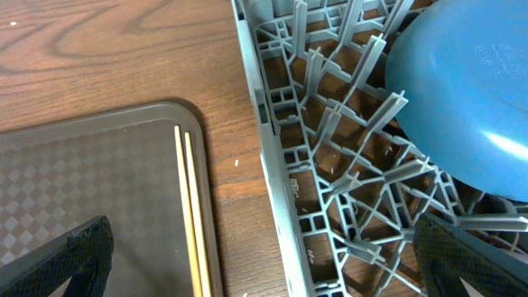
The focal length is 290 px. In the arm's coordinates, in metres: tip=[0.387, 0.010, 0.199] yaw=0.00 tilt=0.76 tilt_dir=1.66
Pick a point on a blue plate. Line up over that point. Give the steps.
Blue plate: at (471, 63)
Going straight down, the gripper lands at: (278, 236)
Gap right in the picture ≈ 0.147 m
Gap up in the picture ≈ 0.124 m
Picture right, in the arm's axes = (cos(yaw), sin(yaw)) = (cos(0.00), sin(0.00)) = (1.000, 0.000)
Picture up, in the arm's axes = (-sin(yaw), cos(yaw)) = (0.000, 1.000)
Move = gap right × picture right + gap up × picture up = 0.147 × (1.000, 0.000) + 0.124 × (0.000, 1.000) = (0.147, 0.124) m
Goal = tip + move = (0.387, 0.010) + (0.147, 0.124) = (0.534, 0.134) m
Distance to move = √(0.147² + 0.124²) = 0.192 m
Lined up already (within 0.02 m)? 0.192 ≥ 0.02, so no
